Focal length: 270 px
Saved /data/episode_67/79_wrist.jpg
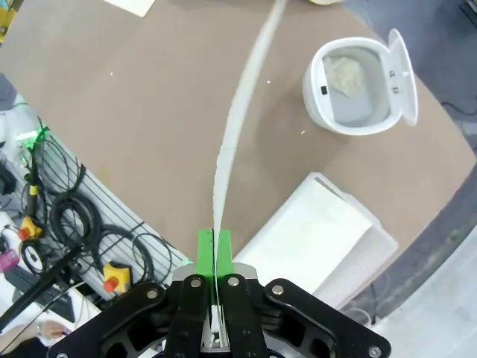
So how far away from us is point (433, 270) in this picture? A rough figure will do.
The depth is 139 centimeters.
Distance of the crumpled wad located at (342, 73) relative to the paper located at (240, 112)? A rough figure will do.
Roughly 19 centimeters in a straight line.
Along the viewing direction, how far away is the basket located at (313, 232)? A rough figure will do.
Looks like 50 centimeters.
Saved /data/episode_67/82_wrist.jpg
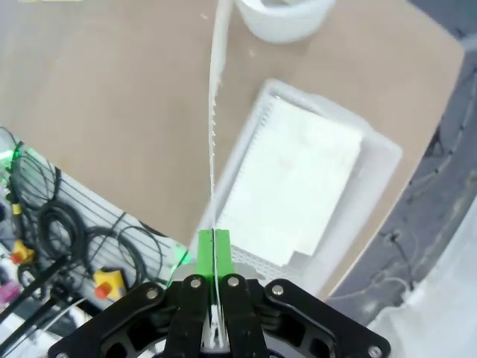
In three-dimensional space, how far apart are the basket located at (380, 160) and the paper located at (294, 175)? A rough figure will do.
Looks like 14 centimeters.
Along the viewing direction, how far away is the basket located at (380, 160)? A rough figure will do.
37 centimeters or so.
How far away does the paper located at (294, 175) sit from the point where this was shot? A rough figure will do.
The depth is 42 centimeters.
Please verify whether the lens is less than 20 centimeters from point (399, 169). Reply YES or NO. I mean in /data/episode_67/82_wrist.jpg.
NO.
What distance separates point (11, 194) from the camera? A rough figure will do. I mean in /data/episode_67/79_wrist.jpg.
Around 78 centimeters.
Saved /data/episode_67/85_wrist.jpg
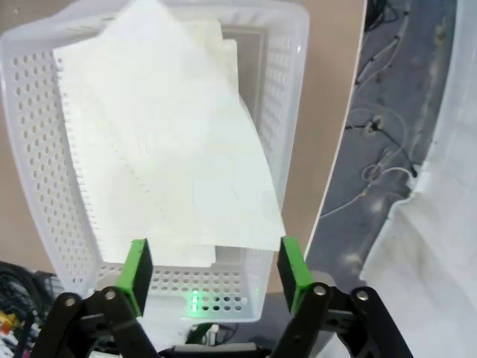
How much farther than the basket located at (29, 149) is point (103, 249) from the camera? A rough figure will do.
By about 12 centimeters.
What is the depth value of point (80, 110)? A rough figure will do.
It's about 21 centimeters away.
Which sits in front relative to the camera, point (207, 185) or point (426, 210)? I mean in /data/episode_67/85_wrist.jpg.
Point (207, 185) sits closer.
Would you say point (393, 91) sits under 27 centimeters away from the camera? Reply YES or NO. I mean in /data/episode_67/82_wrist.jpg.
NO.
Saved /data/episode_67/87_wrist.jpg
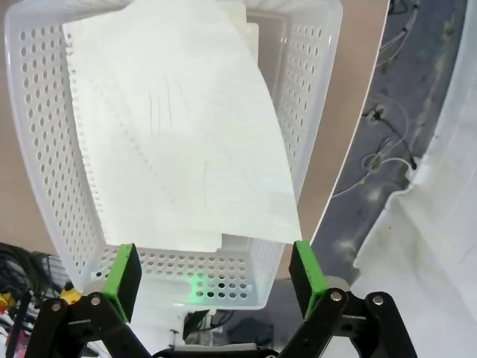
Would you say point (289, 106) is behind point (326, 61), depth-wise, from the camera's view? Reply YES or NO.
YES.
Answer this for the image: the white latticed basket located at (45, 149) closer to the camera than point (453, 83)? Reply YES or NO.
YES.
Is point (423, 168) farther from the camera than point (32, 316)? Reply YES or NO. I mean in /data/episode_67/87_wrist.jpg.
YES.
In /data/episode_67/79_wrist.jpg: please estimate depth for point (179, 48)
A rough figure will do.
The depth is 46 centimeters.
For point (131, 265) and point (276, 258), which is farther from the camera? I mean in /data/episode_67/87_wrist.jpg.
The farther one is point (276, 258).
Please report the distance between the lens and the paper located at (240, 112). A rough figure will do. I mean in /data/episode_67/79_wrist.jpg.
The paper located at (240, 112) sits about 47 centimeters away.
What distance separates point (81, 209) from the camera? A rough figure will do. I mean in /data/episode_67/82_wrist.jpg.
Around 68 centimeters.
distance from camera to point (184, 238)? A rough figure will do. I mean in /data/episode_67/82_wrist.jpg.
48 centimeters.
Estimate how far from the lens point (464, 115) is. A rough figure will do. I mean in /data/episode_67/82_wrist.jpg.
Somewhere near 112 centimeters.
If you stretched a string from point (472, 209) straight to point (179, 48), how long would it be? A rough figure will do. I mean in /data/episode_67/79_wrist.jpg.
My estimate is 184 centimeters.
